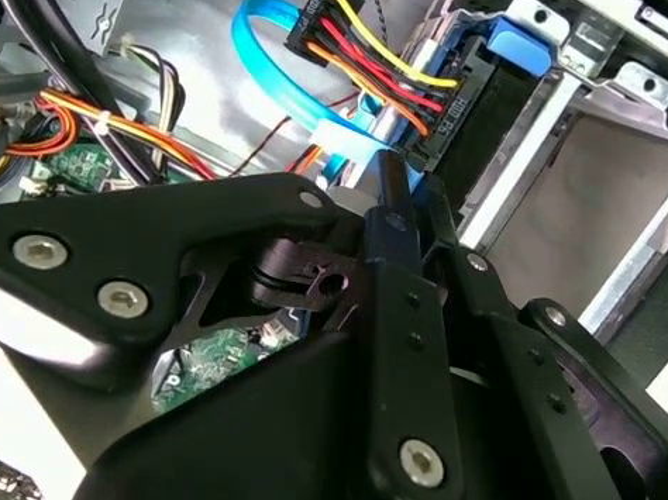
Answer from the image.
Query: What's the depth to pixel column 412, row 404? Tell me briefly.
Result: Pixel column 412, row 404 sits about 0.072 m away.
Query: What depth would a depth sensor at the camera report for pixel column 501, row 355? Tell me briefly.
Result: 0.092 m or so.
Query: Measure how much further back pixel column 357, row 203 is relative to pixel column 374, row 414. Tell me briefly.
Result: Pixel column 357, row 203 is farther by 0.059 m.
